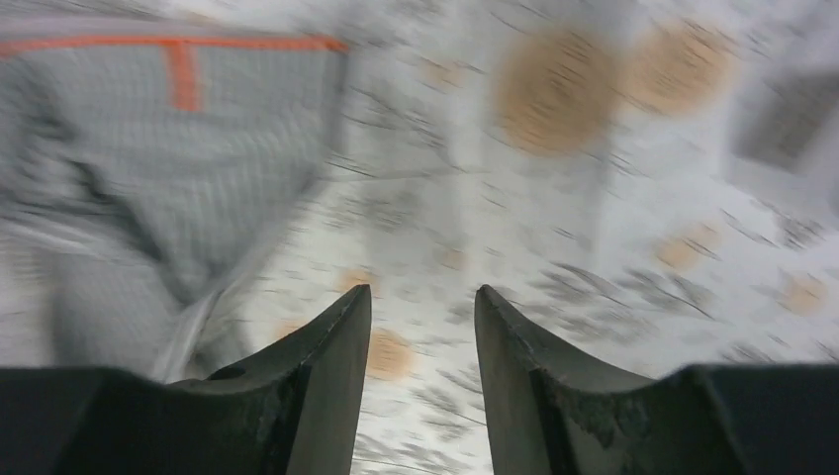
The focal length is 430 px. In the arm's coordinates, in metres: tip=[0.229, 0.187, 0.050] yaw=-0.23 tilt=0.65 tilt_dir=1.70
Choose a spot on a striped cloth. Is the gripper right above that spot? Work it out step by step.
Striped cloth: at (167, 131)
Going straight down, the gripper lands at: (447, 258)
Gap right in the image: about -0.135 m
Gap up in the image: about 0.056 m
Image right, in the arm's axes = (cos(yaw), sin(yaw)) = (cos(-0.23), sin(-0.23)) = (0.974, -0.228)
Image up, in the arm's axes = (-sin(yaw), cos(yaw)) = (0.228, 0.974)
Move = gap right * image right + gap up * image up = -0.135 * (0.974, -0.228) + 0.056 * (0.228, 0.974) = (-0.119, 0.085) m
Target = tip + move = (0.229, 0.187) + (-0.119, 0.085) = (0.110, 0.272) m
Length of the move = sqrt((-0.119)^2 + 0.085^2) = 0.146 m
Lined up (within 0.02 m)? 0.146 >= 0.02, so no
